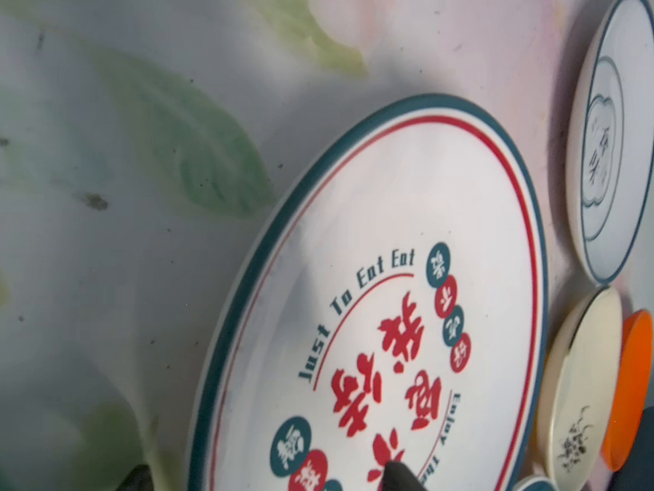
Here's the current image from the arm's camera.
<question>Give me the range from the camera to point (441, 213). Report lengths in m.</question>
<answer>0.167 metres</answer>
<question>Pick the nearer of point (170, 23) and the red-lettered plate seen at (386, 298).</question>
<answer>point (170, 23)</answer>
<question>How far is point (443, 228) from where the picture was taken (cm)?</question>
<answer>17.1 centimetres</answer>
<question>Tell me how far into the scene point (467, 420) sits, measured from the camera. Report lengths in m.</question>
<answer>0.209 metres</answer>
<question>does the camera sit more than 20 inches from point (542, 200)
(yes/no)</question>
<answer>no</answer>
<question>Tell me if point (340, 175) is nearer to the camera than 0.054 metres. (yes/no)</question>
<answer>no</answer>
